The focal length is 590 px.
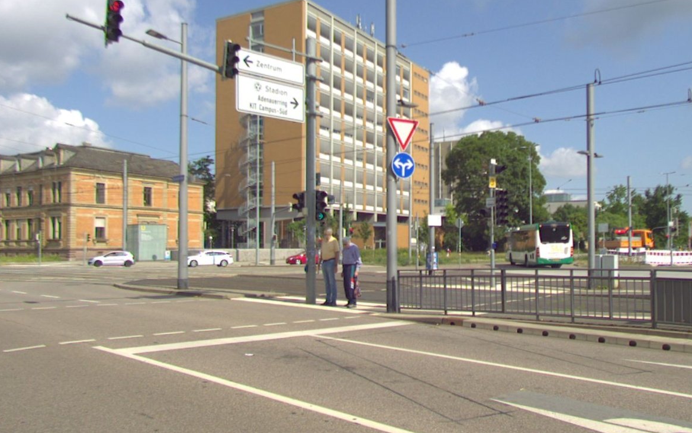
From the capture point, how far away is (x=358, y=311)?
46.9 ft

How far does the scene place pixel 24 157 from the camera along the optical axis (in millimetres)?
80654

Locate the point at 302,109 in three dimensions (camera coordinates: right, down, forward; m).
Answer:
(-1.10, -2.69, 15.63)

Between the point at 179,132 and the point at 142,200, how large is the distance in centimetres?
6161

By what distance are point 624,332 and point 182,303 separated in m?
11.5

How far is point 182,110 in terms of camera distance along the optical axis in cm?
2113

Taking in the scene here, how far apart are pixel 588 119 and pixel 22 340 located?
61.0 feet

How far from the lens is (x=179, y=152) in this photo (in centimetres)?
2110

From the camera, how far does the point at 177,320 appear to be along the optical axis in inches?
474

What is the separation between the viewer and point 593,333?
30.8ft

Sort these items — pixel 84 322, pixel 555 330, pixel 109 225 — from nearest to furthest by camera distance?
pixel 555 330 → pixel 84 322 → pixel 109 225

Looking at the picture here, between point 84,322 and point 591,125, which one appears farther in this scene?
point 591,125

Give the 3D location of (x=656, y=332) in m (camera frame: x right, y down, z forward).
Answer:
(4.95, 1.80, 9.00)

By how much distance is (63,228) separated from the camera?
72.9m

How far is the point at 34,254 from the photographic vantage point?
253ft

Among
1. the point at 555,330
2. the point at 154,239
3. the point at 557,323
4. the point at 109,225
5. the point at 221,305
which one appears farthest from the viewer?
the point at 109,225

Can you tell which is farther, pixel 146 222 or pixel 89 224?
pixel 146 222

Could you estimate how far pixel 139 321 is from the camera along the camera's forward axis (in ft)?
38.8

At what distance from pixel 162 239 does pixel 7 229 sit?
1000 inches

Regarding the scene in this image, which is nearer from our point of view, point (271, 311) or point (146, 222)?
point (271, 311)

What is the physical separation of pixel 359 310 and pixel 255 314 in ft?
8.60

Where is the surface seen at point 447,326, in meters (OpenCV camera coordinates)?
(2.00, 2.10, 11.37)

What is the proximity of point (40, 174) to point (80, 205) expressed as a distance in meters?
7.05
